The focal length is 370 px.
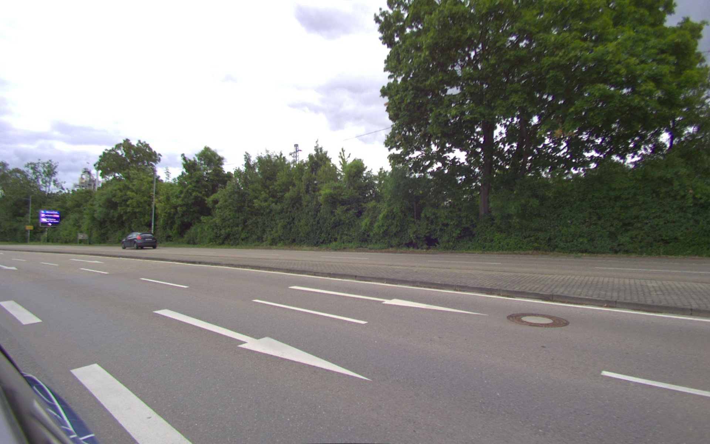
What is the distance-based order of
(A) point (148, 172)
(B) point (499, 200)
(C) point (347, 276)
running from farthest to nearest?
(A) point (148, 172), (B) point (499, 200), (C) point (347, 276)

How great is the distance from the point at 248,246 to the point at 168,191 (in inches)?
562

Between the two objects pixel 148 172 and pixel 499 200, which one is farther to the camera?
pixel 148 172

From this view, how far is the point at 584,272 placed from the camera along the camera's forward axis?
1067 centimetres

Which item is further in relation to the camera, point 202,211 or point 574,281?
point 202,211

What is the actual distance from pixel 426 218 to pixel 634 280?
13211 millimetres

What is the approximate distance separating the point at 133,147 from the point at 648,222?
52.3m

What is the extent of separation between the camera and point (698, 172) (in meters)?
14.7

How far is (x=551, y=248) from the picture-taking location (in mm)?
17614

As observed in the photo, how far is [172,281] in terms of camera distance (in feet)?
35.0

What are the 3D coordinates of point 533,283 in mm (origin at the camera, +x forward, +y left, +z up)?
(8161, -4077, -1353)

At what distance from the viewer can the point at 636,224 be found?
1549 centimetres

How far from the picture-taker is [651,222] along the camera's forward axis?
14992 millimetres

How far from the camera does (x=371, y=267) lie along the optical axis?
12199 mm

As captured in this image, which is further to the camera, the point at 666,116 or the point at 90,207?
the point at 90,207

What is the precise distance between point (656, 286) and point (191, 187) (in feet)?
115

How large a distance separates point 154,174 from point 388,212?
34052 mm

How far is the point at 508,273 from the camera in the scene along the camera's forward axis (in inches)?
391

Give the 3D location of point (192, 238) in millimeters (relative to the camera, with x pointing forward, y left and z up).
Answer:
(36042, 15338, -1686)

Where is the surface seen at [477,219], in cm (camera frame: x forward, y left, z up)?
(1999, -692, 8)

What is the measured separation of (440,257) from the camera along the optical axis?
55.9 ft

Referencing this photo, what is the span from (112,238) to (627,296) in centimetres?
5141

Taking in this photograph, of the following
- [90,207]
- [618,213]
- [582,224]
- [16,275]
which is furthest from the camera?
[90,207]
